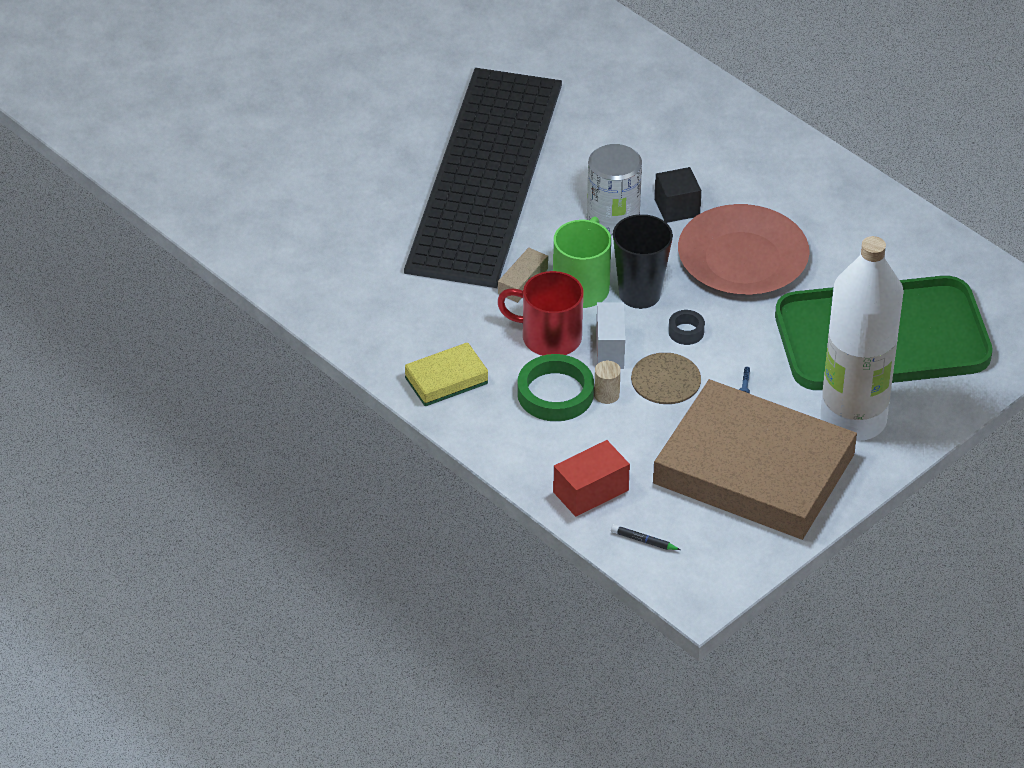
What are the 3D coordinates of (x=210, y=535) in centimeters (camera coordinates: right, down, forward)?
(-46.8, 23.5, 508.8)

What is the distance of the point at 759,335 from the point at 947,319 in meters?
0.257

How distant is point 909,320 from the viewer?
4.433m

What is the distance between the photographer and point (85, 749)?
479.5 centimetres

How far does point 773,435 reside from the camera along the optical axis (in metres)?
4.228

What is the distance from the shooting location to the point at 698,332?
172.94 inches

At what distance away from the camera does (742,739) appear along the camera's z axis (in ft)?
15.800

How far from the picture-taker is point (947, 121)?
5.778m

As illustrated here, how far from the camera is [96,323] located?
5412 mm

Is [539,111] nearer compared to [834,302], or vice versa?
[834,302]

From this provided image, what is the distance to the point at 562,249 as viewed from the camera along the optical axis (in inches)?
175.58

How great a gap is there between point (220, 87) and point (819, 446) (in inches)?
43.72

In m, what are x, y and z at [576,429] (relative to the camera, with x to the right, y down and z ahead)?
(0.084, 0.060, 4.292)

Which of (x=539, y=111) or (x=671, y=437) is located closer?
(x=671, y=437)

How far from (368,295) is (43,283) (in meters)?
1.171

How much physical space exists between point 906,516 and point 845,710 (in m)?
0.405

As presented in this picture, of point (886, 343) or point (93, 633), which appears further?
point (93, 633)
